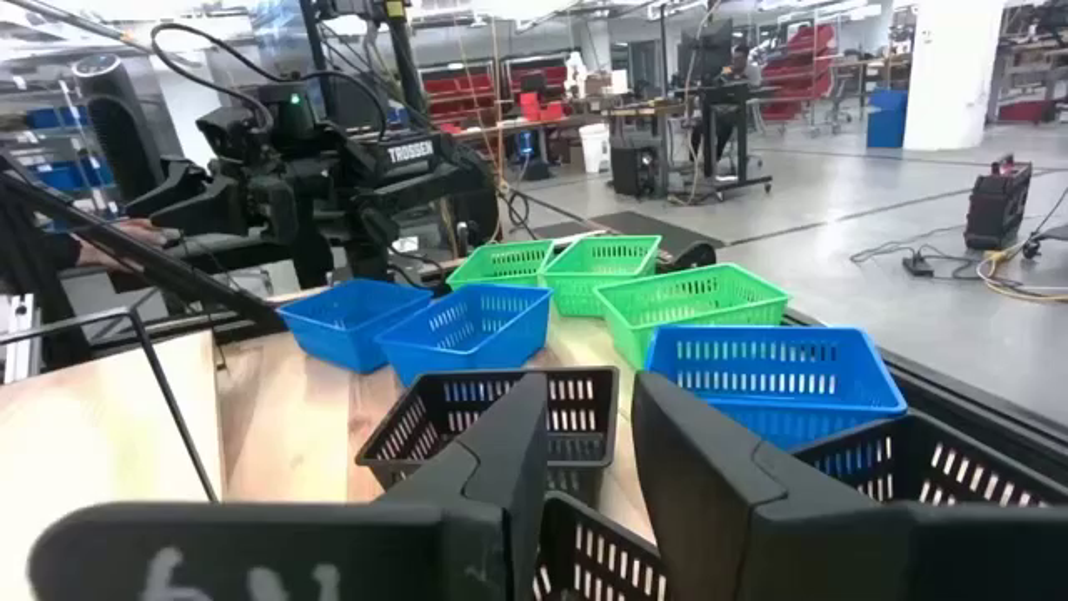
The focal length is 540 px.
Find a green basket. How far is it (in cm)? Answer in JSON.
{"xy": [713, 294], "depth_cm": 58.5}
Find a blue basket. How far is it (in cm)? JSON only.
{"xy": [461, 336], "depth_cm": 64.3}
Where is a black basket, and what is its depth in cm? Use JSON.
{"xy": [446, 399], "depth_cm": 40.5}
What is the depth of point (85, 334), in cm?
75.0
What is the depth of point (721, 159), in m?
4.077
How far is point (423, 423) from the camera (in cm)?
39.5
